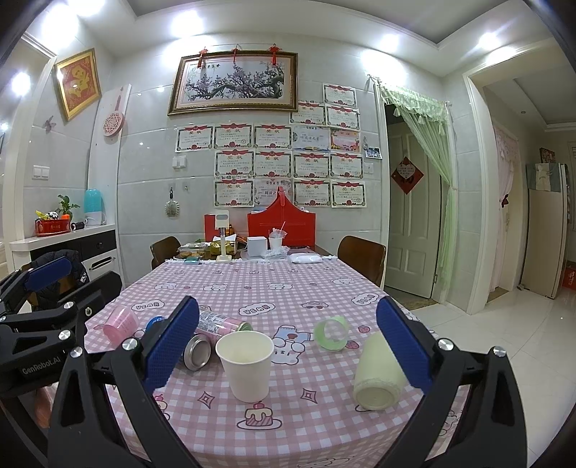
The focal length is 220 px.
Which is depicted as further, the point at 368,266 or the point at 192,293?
the point at 368,266

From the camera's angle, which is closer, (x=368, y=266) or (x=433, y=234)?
(x=368, y=266)

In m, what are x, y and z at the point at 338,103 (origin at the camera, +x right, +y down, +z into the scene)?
(0.407, -1.019, 1.479)

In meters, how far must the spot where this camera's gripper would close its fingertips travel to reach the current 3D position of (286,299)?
0.49

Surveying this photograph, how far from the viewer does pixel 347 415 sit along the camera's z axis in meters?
0.21

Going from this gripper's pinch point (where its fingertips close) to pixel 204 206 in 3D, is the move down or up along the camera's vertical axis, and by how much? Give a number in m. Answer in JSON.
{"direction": "up", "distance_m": 0.237}

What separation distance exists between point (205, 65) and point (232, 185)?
104.5 centimetres

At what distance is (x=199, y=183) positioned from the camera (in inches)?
56.34

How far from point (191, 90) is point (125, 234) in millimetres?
1207

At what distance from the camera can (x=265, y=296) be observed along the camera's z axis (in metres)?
0.62

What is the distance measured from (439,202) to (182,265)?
229.0 centimetres

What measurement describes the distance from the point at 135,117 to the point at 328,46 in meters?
1.72

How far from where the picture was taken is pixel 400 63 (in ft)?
4.89

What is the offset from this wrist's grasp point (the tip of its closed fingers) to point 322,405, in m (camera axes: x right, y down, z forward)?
(0.046, 0.192, 0.102)

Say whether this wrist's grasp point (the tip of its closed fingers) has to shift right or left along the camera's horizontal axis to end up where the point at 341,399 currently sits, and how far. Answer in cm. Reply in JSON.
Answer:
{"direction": "right", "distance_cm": 7.4}

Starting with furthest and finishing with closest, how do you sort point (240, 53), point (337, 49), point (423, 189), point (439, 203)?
point (423, 189) > point (439, 203) > point (337, 49) > point (240, 53)

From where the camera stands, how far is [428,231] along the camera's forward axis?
2.02 metres

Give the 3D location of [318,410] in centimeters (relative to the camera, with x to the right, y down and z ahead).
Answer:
(4.2, 22.9, 22.1)

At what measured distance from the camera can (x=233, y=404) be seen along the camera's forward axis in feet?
0.75

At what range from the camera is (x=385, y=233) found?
5.457 feet

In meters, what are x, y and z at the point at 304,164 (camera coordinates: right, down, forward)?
(0.123, -0.498, 1.509)

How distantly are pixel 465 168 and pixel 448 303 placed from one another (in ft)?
4.57

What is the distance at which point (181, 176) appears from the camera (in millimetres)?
1406

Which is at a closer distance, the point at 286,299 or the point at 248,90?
the point at 286,299

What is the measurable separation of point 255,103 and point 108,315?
1530 mm

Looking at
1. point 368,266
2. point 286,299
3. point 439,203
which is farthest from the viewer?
point 439,203

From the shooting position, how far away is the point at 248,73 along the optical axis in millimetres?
1345
